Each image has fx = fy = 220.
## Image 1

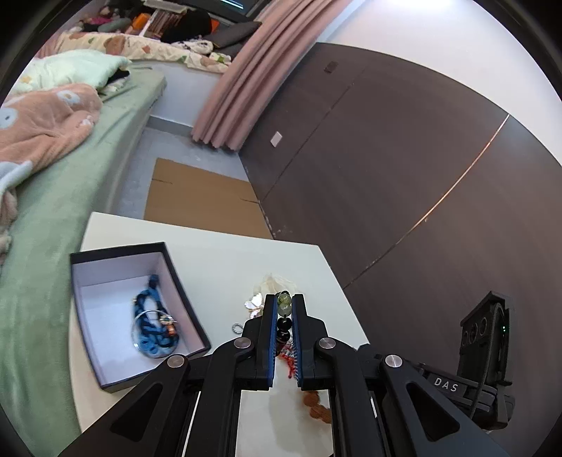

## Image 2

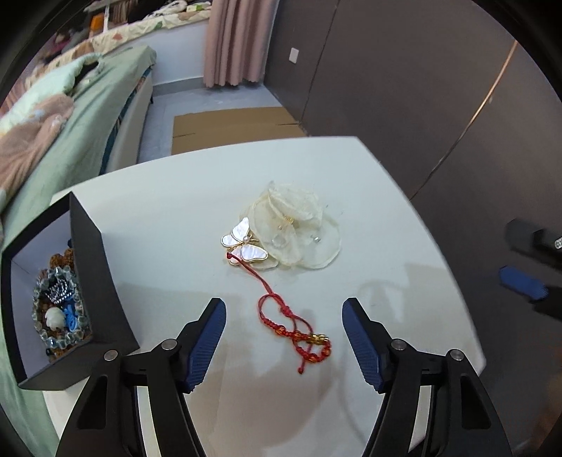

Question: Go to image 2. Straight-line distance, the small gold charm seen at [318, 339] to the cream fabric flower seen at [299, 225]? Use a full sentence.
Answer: distance from the small gold charm seen at [318, 339] to the cream fabric flower seen at [299, 225] is roughly 9.5 centimetres

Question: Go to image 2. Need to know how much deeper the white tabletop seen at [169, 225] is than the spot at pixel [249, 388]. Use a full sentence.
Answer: The front-to-back separation from the spot at pixel [249, 388] back to the white tabletop seen at [169, 225] is 4.7 centimetres.

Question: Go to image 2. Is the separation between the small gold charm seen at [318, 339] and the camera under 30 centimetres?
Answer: yep

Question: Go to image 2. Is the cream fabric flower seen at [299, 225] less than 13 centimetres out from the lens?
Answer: nope

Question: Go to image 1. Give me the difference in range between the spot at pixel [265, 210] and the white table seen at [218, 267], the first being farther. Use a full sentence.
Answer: The front-to-back separation from the white table seen at [218, 267] back to the spot at pixel [265, 210] is 98.8 centimetres.

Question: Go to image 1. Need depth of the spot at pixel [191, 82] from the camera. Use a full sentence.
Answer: The z-distance from the camera to the spot at pixel [191, 82] is 110.6 centimetres.

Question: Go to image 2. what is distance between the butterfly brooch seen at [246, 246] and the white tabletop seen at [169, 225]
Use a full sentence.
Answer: The Euclidean distance from the butterfly brooch seen at [246, 246] to the white tabletop seen at [169, 225] measures 7.1 centimetres.

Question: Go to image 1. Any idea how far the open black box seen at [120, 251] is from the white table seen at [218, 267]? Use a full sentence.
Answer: Going straight from the open black box seen at [120, 251] to the white table seen at [218, 267] covers 14.7 centimetres.

